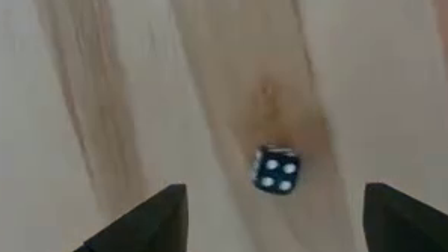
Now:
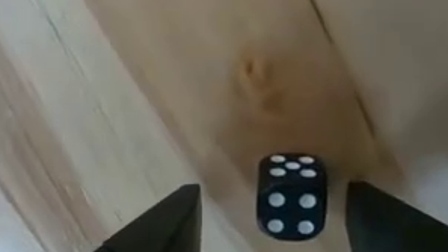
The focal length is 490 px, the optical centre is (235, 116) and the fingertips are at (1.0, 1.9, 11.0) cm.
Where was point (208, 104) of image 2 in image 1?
[235, 108]
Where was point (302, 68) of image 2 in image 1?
[293, 95]
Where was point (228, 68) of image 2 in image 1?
[252, 88]
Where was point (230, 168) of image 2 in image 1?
[238, 152]
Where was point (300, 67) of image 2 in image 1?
[293, 94]
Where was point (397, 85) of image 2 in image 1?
[344, 115]
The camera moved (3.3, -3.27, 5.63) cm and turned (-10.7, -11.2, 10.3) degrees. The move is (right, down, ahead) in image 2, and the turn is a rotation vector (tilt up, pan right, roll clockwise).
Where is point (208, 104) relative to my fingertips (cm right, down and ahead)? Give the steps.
Same point in image 1: (235, 108)
Lens distortion: small
Without the rotation = (235, 108) rotated by (10.7, 11.2, -10.3) degrees = (323, 6)
Parallax in x = 323 - 208 = 115 px
Pixels from centre = 323 - 235 = 88 px
Depth = (focal length * move right - pixels from centre * move ahead) / parallax = (490 * 3.3 - 88 * 5.63) / 115 = (1617 - 495.44) / 115 = 1121.56 / 115 = 9.8 cm
Right of the camera = (x - centre x) * depth / focal length = (208 - 235) * 9.8 / 490 = -0.5 cm
Down from the camera = (y - centre y) * depth / focal length = (104 - 116) * 9.8 / 490 = -0.2 cm
From the fingertips = (right, down, depth) - fingertips = (-0.5, -0.2, 9.8) - (1.0, 1.9, 11.0) = (-1.5, -2.1, -1.2) cm
Would the fingertips close on that exact spot? no
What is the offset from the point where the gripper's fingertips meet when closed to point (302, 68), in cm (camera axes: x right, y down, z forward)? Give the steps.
Same point in image 1: (293, 95)
Lens distortion: small
Without the rotation = (293, 95) rotated by (10.7, 11.2, -10.3) degrees = (383, -21)
Parallax in y = -21 - 68 = -89 px
Pixels from centre = -21 - 116 = -137 px
Depth = (focal length * move down - pixels from centre * move ahead) / parallax = (490 * (-3.27) - (-137) * 5.63) / (-89) = (-1602.3 - (-771.31)) / (-89) = -830.99 / (-89) = 9.3 cm
Right of the camera = (x - centre x) * depth / focal length = (302 - 235) * 9.3 / 490 = 1.3 cm
Down from the camera = (y - centre y) * depth / focal length = (68 - 116) * 9.3 / 490 = -0.9 cm
From the fingertips = (right, down, depth) - fingertips = (1.3, -0.9, 9.3) - (1.0, 1.9, 11.0) = (0.3, -2.8, -1.7) cm
Would the fingertips close on that exact spot? no
